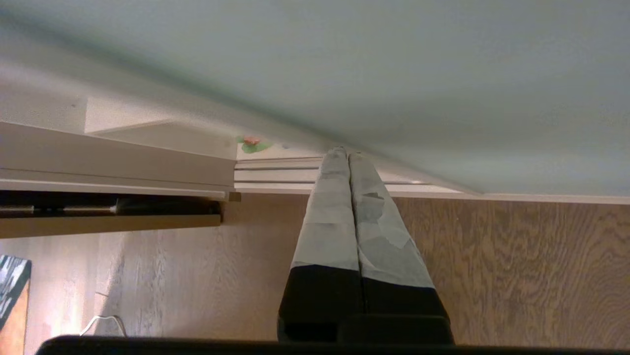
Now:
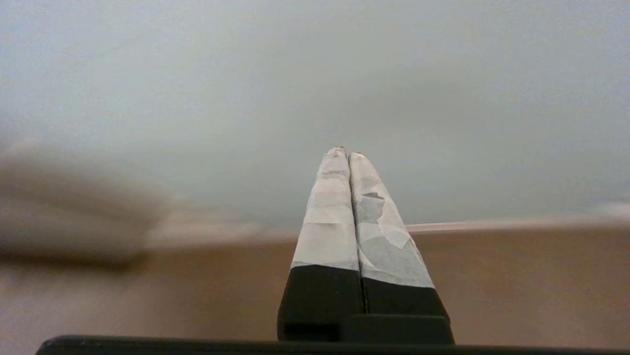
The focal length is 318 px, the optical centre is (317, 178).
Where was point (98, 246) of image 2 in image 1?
[176, 193]
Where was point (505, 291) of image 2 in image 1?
[615, 260]
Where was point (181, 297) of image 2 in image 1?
[254, 235]
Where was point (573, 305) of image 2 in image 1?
out of view
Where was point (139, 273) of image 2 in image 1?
[217, 212]
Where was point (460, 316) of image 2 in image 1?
[546, 282]
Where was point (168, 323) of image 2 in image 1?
[245, 257]
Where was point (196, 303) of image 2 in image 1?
[267, 243]
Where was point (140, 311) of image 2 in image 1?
[222, 245]
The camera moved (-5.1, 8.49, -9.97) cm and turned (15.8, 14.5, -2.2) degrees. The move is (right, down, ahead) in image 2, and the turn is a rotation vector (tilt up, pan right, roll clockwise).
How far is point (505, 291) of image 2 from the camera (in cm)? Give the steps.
Same point in image 1: (615, 260)
Lens distortion: small
With the camera's turn undone = (615, 260) rotated by (-15.8, -14.5, 2.2) degrees = (508, 348)
Shift in y = 348 - 291 = 57 px
Pixels from centre = 348 - 178 = 170 px
Depth = (focal length * move down - pixels from centre * move ahead) / shift = (318 * 8.49 - 170 * (-9.97)) / 57 = (2699.82 - (-1694.9)) / 57 = 4394.72 / 57 = 77.1 cm
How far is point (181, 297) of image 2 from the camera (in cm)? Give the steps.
Same point in image 1: (254, 235)
Lens distortion: small
With the camera's turn undone = (254, 235) rotated by (-15.8, -14.5, 2.2) degrees = (147, 339)
Shift in y = 339 - 297 = 42 px
Pixels from centre = 339 - 178 = 161 px
Depth = (focal length * move down - pixels from centre * move ahead) / shift = (318 * 8.49 - 161 * (-9.97)) / 42 = (2699.82 - (-1605.17)) / 42 = 4304.99 / 42 = 102.5 cm
